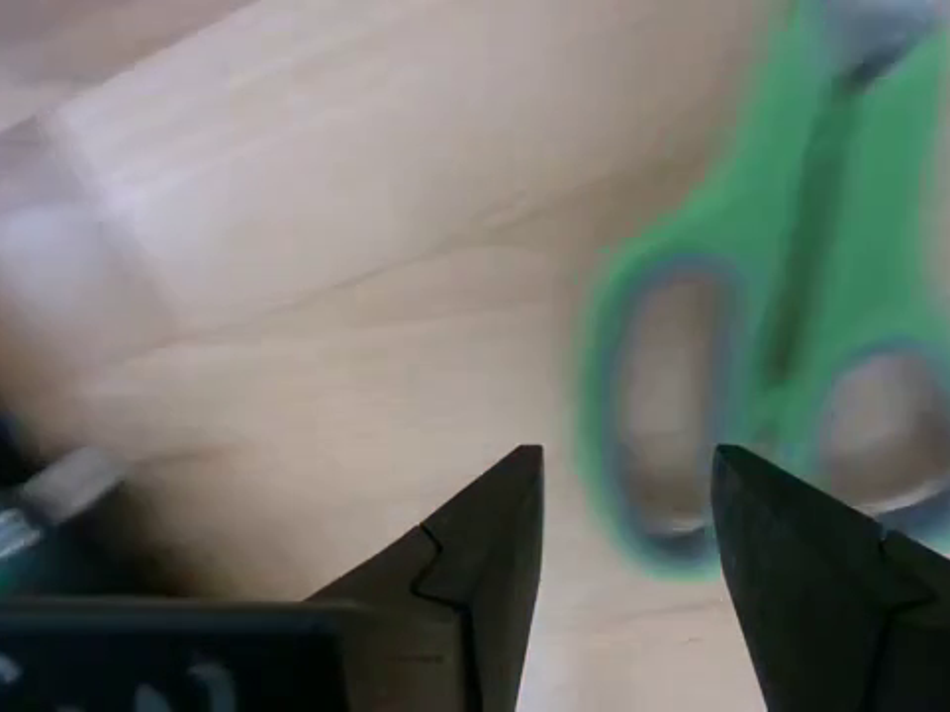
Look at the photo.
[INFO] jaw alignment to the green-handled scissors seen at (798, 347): Right: 0.033 meters and up: 0.019 meters
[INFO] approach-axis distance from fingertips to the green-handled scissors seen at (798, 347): 0.011 meters
